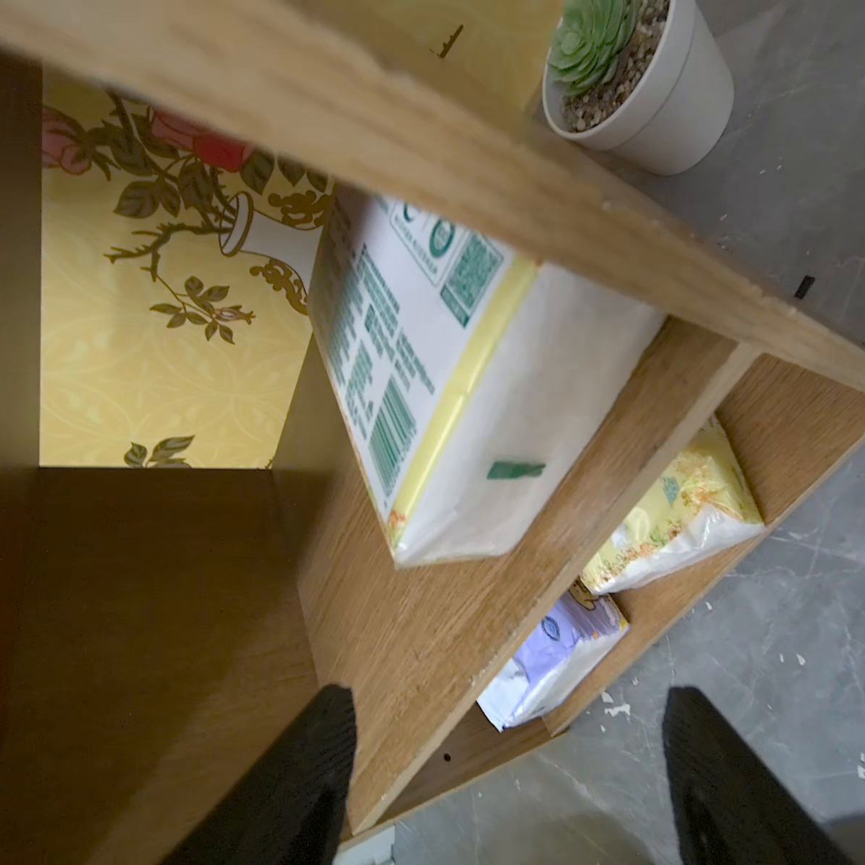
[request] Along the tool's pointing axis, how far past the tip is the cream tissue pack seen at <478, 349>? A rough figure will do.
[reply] 4 cm
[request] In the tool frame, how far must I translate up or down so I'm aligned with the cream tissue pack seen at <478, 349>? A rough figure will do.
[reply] 5 cm up
